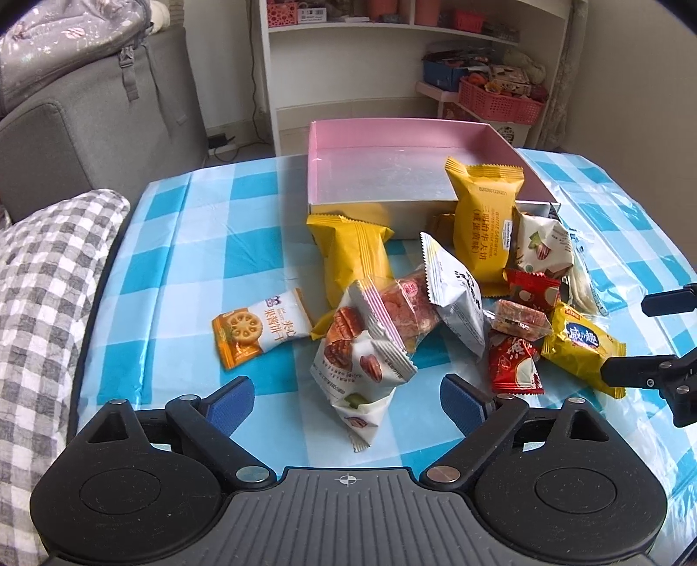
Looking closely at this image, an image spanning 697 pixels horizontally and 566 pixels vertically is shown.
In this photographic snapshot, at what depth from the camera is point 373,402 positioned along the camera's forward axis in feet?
0.618

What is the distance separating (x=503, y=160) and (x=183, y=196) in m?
0.407

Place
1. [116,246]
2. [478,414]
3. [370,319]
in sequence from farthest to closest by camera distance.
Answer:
[116,246], [370,319], [478,414]

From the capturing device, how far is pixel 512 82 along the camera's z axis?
31.18 inches

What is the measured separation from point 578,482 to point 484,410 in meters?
0.052

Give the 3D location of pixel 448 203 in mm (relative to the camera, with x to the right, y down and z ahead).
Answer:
(86, -86, 266)

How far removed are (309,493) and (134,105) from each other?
62.4 cm

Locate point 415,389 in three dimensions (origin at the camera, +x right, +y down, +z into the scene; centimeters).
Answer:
(4.5, 6.0, 21.5)

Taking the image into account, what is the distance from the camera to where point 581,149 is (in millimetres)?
896

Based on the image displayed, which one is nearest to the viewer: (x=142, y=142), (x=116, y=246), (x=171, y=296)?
(x=171, y=296)

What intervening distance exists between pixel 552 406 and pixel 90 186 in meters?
0.547

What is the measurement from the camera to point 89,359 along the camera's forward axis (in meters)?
0.211

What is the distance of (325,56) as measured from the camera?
0.958 metres

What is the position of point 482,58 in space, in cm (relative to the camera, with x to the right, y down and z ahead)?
(48.5, -88.7, 86.8)

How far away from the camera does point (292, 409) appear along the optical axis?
0.671 ft

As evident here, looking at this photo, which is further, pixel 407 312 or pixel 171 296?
pixel 171 296

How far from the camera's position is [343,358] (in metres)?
0.175

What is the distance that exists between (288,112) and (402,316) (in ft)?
3.981

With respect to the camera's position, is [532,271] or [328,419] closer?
[328,419]

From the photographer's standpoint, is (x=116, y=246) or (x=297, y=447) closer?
(x=297, y=447)

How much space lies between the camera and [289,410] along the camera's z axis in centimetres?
20.4

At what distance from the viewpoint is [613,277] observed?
0.274m

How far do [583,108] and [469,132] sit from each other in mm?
904
